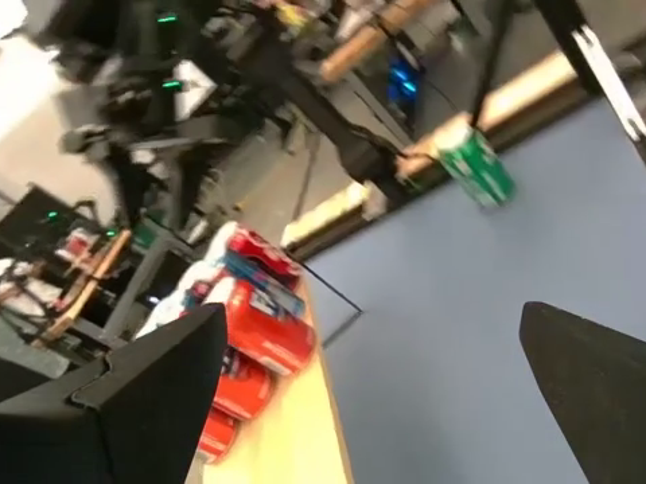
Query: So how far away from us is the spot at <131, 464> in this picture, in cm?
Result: about 6.7 centimetres
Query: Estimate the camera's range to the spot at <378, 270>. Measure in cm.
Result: about 79.9 centimetres
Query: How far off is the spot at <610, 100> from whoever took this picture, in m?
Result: about 0.599 metres
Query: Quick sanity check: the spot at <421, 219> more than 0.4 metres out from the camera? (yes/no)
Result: yes
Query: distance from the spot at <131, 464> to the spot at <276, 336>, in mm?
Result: about 424 millimetres
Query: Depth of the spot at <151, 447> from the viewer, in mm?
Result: about 73 millimetres
